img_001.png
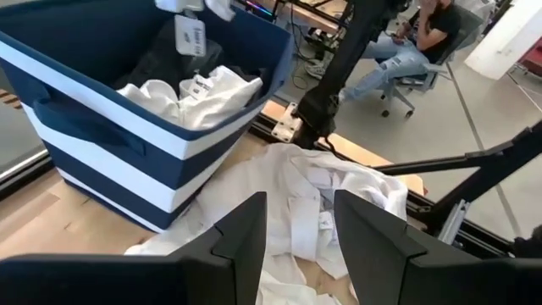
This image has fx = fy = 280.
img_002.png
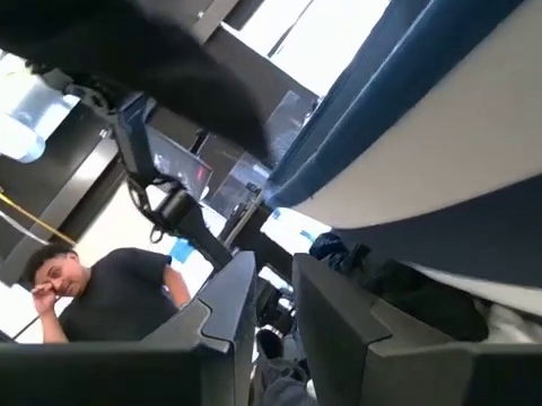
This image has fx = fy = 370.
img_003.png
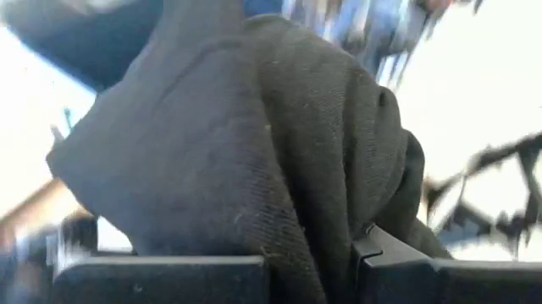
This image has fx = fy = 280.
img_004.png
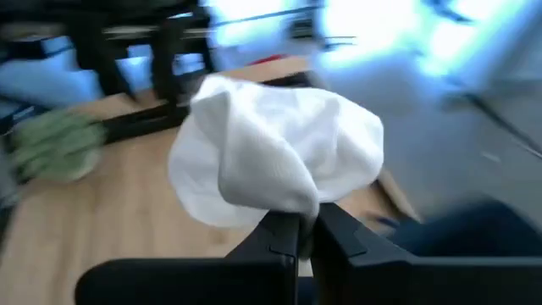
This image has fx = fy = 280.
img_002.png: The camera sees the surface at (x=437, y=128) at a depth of 8.1cm.
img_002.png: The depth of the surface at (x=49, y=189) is 320.6cm.
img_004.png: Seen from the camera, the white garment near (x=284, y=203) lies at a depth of 8.7cm.
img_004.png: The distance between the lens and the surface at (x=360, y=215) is 53.6cm.
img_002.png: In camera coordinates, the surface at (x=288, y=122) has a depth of 346.9cm.
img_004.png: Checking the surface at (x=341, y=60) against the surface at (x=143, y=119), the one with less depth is the surface at (x=143, y=119).
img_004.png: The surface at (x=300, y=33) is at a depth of 263.1cm.
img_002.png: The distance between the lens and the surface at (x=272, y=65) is 345.7cm.
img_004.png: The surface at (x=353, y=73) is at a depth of 222.0cm.
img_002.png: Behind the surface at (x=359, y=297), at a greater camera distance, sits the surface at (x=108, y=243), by 319.8cm.
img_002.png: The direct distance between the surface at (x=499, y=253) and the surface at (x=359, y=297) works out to 7.8cm.
